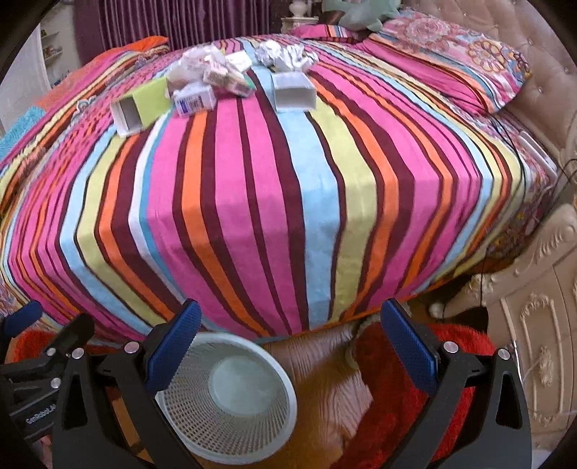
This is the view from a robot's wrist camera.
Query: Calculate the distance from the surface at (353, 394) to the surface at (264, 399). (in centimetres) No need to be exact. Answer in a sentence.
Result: The surface at (353, 394) and the surface at (264, 399) are 23 cm apart.
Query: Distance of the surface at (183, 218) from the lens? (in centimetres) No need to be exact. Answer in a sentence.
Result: The distance between the lens and the surface at (183, 218) is 15 cm.
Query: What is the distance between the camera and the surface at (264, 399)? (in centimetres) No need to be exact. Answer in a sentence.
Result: The distance between the lens and the surface at (264, 399) is 37 cm.
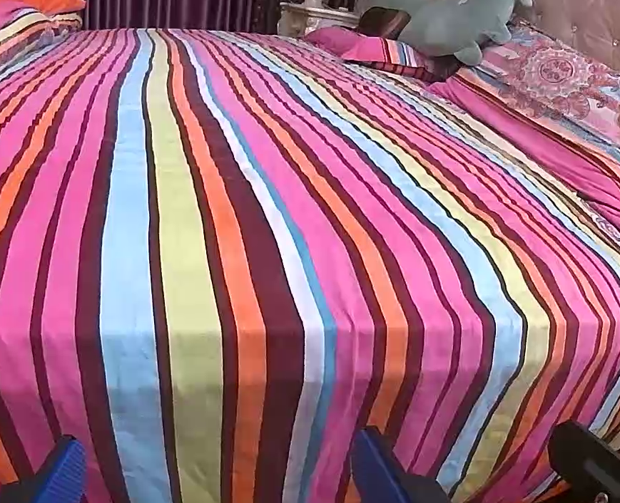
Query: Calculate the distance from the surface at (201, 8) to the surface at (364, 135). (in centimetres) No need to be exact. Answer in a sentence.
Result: The surface at (201, 8) and the surface at (364, 135) are 313 cm apart.
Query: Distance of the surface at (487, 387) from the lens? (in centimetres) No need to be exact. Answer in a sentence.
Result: The distance between the lens and the surface at (487, 387) is 33 cm.
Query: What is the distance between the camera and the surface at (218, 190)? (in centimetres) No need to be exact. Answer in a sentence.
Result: The distance between the lens and the surface at (218, 190) is 36 cm.
